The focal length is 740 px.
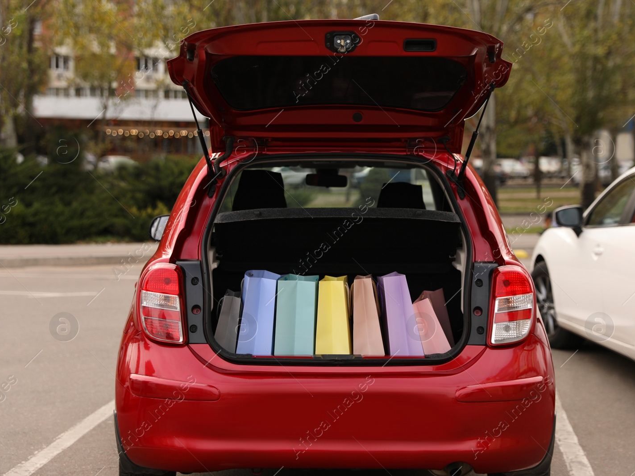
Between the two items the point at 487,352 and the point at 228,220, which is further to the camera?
the point at 228,220

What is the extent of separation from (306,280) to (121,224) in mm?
13700

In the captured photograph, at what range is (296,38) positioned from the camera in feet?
9.69

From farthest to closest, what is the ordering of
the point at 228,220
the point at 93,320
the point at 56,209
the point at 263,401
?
the point at 56,209
the point at 93,320
the point at 228,220
the point at 263,401

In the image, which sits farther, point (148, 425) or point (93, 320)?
point (93, 320)

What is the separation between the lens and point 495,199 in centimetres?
1988

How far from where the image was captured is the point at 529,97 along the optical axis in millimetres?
28934

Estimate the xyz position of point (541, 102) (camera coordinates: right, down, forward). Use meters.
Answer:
(9.24, -5.60, 30.20)

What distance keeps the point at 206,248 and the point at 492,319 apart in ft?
4.04

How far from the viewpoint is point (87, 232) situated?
53.1 feet

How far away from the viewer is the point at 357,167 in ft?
15.9

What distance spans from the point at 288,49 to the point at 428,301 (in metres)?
1.27

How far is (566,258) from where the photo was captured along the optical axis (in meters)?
5.97

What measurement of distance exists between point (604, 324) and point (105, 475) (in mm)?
3562

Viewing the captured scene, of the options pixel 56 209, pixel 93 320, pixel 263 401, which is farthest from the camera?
pixel 56 209

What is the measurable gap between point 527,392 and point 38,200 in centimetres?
1499

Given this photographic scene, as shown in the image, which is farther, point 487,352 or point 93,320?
point 93,320

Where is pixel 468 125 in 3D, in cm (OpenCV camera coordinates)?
(560, -418, 2716)

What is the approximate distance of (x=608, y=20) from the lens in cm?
2149

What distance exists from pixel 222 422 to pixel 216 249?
4.68 ft

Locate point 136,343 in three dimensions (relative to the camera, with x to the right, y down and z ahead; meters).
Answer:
(-0.71, 0.42, 2.92)

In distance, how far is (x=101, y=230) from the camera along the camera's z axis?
16.5 meters

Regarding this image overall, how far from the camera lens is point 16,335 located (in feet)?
23.3
